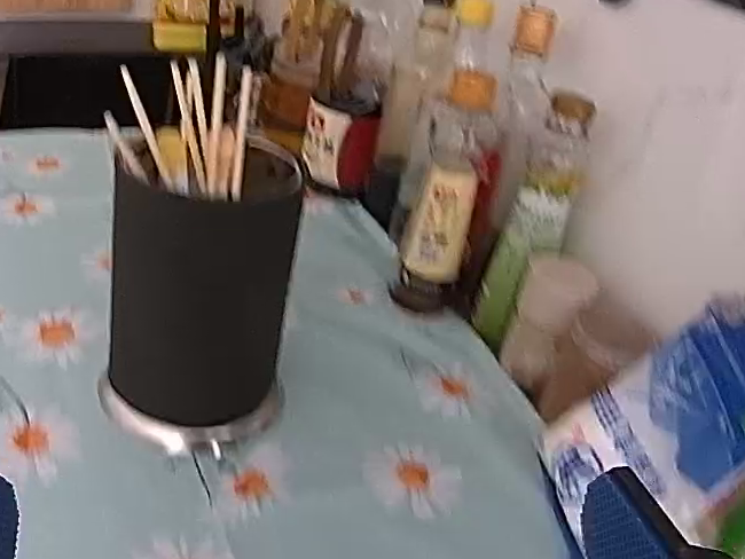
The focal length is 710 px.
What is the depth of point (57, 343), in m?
0.477
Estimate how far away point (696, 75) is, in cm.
40.9
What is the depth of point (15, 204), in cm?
63.5
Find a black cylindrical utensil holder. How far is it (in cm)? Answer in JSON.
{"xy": [202, 272], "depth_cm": 35.8}
